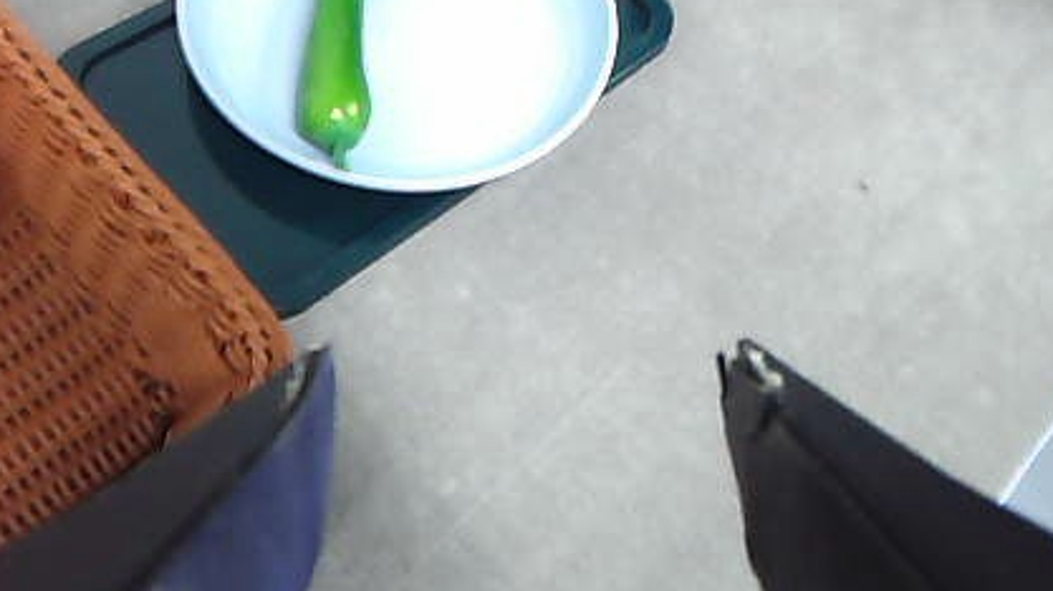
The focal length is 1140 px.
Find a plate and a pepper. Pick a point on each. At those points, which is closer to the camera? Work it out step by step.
Plate: at (491, 11), depth: about 56.7 cm
Pepper: at (332, 104), depth: about 49.3 cm
Compare the depths: 49.3 < 56.7
Closer: pepper
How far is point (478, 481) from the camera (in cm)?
44.2
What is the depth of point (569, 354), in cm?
47.6
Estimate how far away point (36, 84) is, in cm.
44.2
